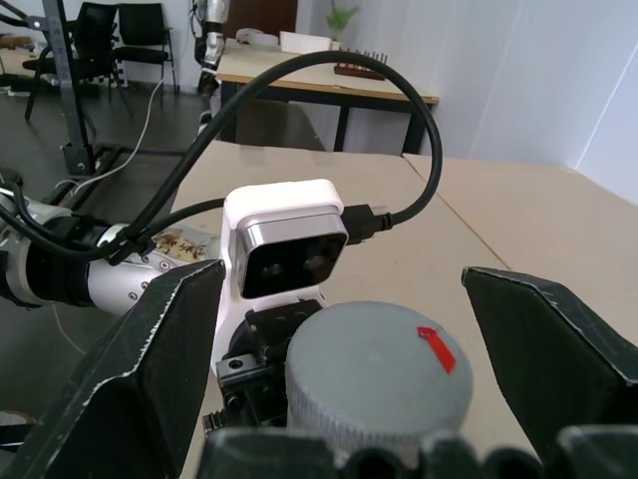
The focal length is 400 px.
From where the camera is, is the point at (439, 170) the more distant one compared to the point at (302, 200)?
Yes.
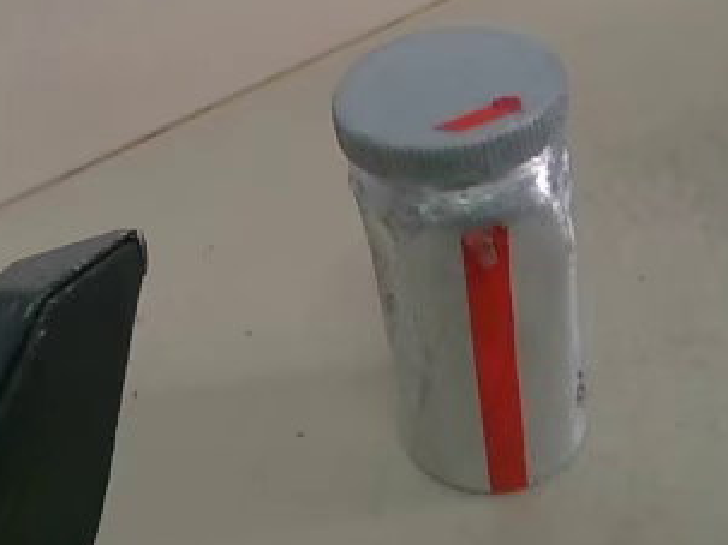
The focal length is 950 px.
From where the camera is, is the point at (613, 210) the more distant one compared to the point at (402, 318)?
Yes.
